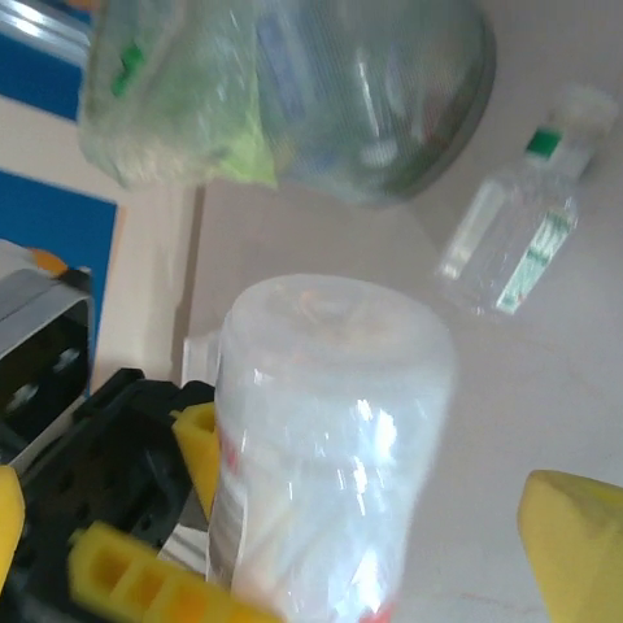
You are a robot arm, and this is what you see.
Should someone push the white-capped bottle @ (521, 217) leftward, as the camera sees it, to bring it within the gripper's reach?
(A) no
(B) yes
B

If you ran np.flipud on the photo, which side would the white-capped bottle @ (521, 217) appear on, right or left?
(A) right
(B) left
A

